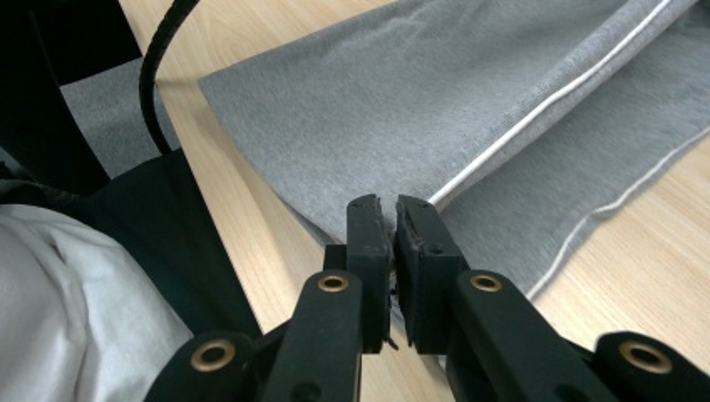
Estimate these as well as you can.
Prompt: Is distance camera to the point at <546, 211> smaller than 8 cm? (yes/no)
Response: no

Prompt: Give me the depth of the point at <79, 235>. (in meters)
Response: 0.230

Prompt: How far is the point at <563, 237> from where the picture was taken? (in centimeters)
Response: 18.1

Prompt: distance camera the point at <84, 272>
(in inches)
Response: 8.2

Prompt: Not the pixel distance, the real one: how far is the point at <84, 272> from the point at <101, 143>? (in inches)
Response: 47.8

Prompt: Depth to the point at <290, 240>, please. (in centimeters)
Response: 19.8

